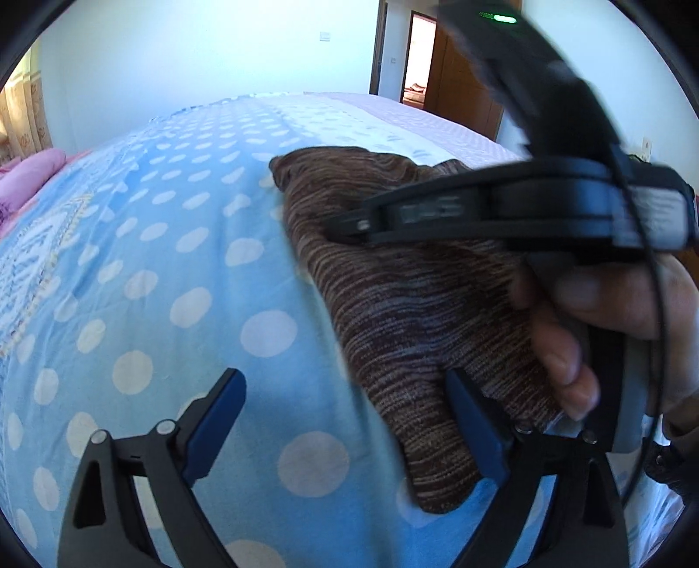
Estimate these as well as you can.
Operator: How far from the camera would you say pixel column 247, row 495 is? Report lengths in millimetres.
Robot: 85 millimetres.
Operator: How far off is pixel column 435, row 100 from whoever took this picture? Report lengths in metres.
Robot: 2.039 metres.
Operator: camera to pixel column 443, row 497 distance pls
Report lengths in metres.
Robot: 0.079 metres.
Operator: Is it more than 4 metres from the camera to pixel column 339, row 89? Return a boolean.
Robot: False
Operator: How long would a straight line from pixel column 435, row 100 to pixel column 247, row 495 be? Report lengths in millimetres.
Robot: 3028 millimetres.
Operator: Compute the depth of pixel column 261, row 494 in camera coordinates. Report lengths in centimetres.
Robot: 8.6 centimetres.
